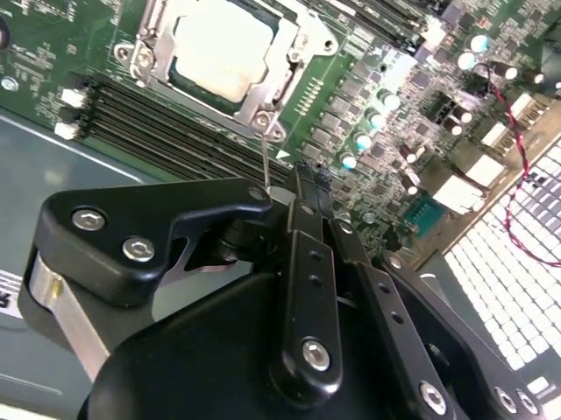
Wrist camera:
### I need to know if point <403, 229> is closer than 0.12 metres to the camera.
No.

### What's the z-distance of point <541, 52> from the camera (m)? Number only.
0.181

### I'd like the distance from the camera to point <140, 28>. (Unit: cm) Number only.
17.4

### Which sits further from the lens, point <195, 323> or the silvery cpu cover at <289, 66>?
silvery cpu cover at <289, 66>

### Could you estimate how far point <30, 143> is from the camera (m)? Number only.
0.192

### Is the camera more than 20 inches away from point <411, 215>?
No.

